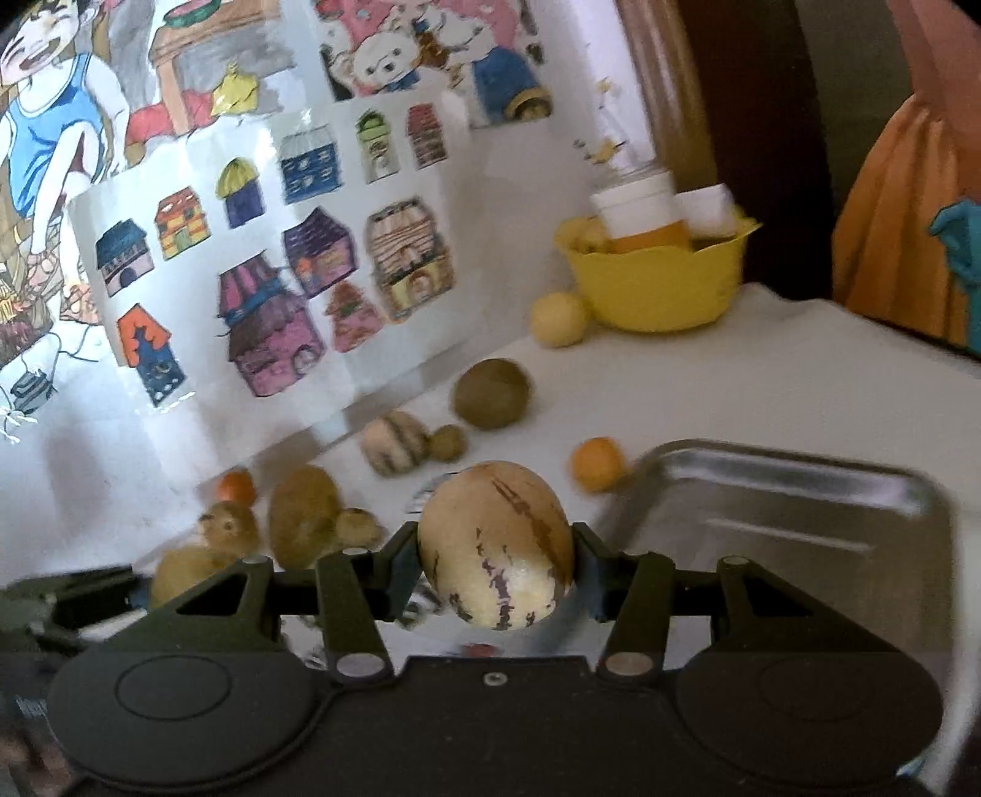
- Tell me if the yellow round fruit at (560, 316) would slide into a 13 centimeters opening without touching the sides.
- Yes
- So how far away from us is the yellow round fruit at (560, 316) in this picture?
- The yellow round fruit at (560, 316) sits about 44.3 centimeters away.
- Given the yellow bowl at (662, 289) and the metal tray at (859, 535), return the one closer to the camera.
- The metal tray is closer.
